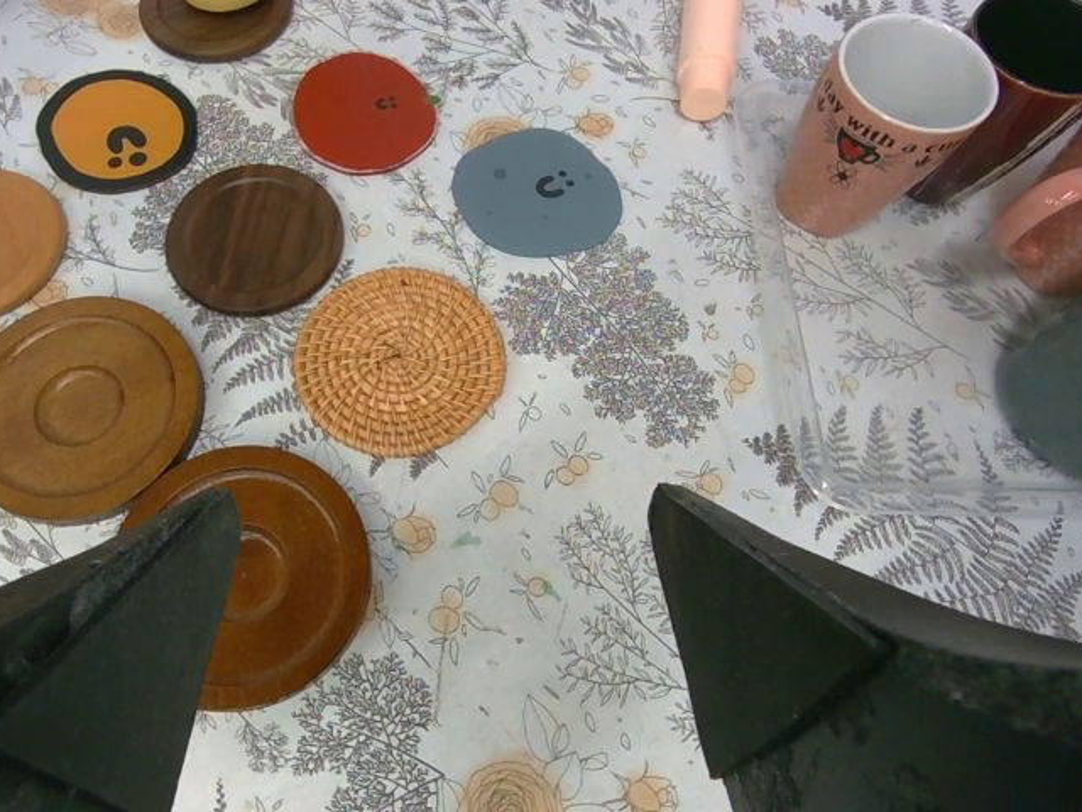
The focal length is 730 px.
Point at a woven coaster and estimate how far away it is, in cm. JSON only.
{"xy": [396, 345], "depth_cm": 34.8}
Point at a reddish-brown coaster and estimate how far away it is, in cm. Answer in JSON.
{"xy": [298, 599], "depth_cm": 30.1}
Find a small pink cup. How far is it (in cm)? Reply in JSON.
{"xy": [1074, 229], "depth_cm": 32.9}
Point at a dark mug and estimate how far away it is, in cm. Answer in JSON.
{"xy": [1054, 43], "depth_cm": 33.4}
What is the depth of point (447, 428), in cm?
33.5
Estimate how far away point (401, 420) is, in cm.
33.6
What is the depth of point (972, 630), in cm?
7.6
